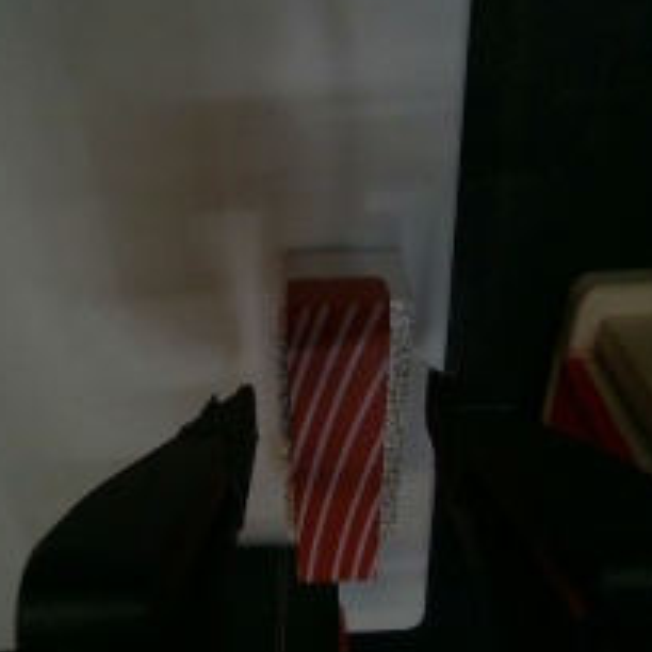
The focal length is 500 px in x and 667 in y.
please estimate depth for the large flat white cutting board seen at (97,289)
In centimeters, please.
About 15.4 cm
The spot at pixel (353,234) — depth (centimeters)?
About 15.1 cm
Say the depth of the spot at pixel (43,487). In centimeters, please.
About 18.6 cm
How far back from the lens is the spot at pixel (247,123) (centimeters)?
About 13.7 cm
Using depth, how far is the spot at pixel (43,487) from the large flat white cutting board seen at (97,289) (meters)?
About 0.073 m
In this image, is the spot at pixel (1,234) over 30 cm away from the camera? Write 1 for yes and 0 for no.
0
